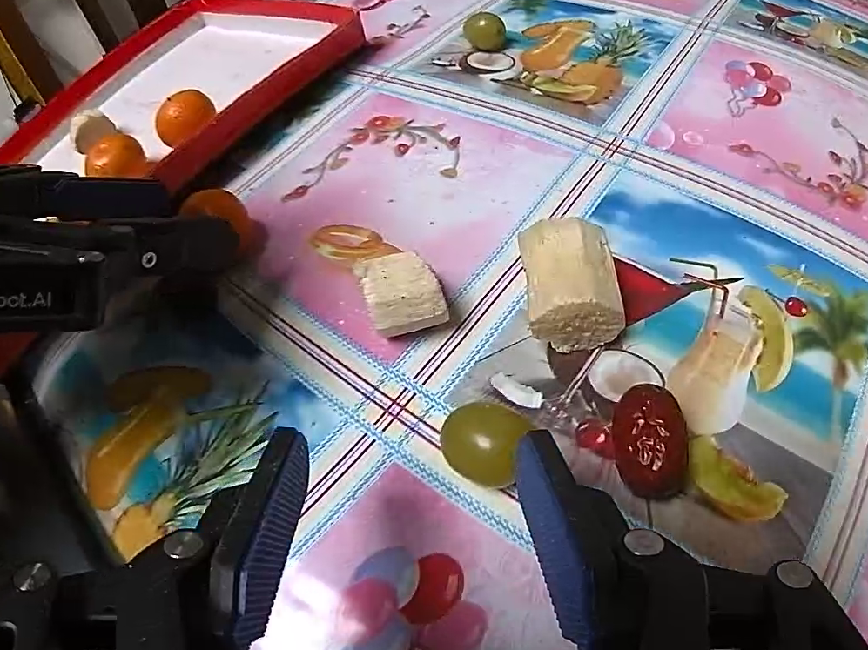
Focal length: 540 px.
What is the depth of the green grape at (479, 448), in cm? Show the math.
Real span ≈ 2.2 cm
Edges: (469, 478), (495, 404)
Apparent span = √((495 − 469)² + (478 − 404)²) = 78 px
Depth = focal length × real span ÷ apparent span = 540 × 2.2 ÷ 78 = 15.2 cm
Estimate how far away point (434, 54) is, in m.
0.31
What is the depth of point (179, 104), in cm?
26.2
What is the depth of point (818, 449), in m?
0.13
